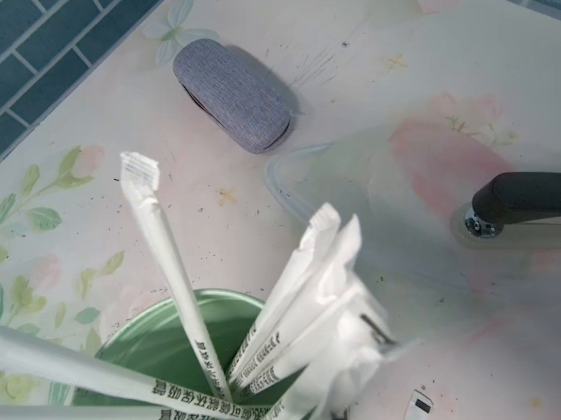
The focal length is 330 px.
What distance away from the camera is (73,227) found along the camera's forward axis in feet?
1.189

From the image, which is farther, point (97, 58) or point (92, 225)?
point (97, 58)

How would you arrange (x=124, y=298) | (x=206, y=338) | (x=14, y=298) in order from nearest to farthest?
(x=206, y=338)
(x=124, y=298)
(x=14, y=298)

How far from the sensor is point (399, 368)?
0.793 feet

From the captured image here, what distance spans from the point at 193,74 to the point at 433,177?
0.262 m

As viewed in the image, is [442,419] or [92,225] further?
[92,225]

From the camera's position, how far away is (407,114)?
334mm

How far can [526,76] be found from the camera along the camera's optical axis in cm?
32.6

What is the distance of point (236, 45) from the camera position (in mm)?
424

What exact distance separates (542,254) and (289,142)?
23.7cm

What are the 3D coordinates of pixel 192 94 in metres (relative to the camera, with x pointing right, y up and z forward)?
(-0.095, 0.114, 0.366)

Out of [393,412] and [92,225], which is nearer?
[393,412]

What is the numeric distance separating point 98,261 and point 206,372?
0.846ft

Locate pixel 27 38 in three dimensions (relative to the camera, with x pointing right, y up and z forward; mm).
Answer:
(-329, 205, 445)

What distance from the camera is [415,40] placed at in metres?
0.369

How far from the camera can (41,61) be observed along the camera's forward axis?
46.7 cm

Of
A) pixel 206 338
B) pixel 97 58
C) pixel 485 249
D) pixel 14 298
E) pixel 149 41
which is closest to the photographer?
pixel 206 338

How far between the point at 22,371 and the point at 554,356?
1.030 ft

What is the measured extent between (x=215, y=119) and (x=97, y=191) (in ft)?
0.520

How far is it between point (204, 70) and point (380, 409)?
34.1 centimetres

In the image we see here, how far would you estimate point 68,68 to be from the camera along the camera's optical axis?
496 mm

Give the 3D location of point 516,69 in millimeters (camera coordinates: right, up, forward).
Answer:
(225, 123, 330)

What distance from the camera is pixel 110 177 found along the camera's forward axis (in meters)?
0.381
